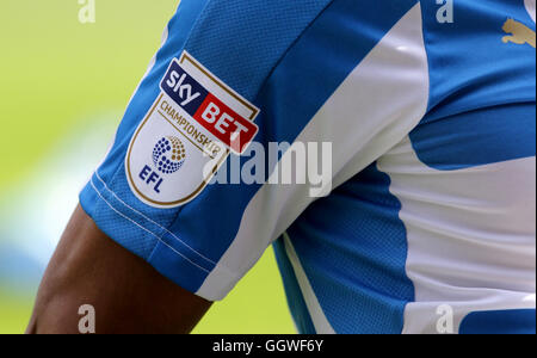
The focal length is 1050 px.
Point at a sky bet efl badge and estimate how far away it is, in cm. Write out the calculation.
Location: (187, 135)
Edges: (146, 203), (221, 81)
Apparent size = √((221 − 146)² + (203 − 81)²) = 143 px
Actual size ≈ 8.0 cm
Distance = focal length × actual size / apparent size = 1050 × 8.0 / 143 = 58.7 cm
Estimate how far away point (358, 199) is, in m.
0.624
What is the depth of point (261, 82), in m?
0.575
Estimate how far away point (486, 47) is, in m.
0.607
